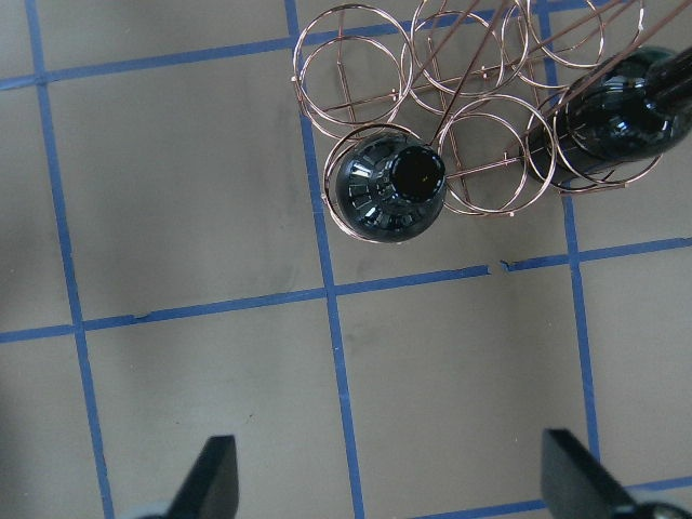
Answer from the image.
Aiming the tool tip at the bottle near 390,189 without moving forward requires 0.3 inches to the right and 3.3 inches up.
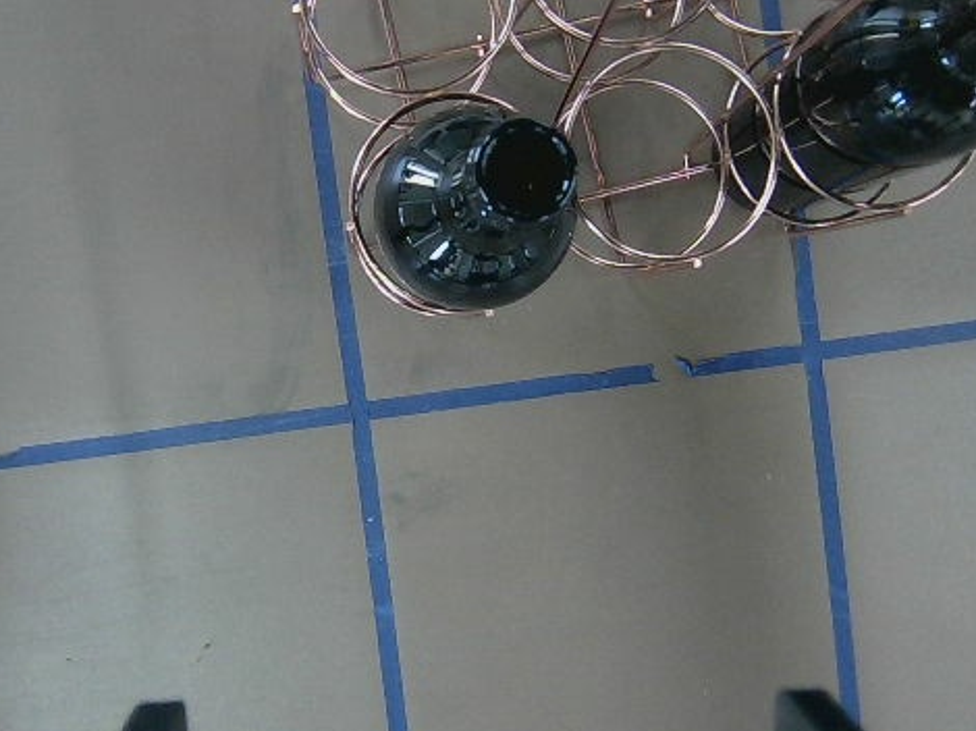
Aiming the tool tip at the bottle near 478,185 without moving forward requires 0.3 inches to the right and 3.8 inches up.
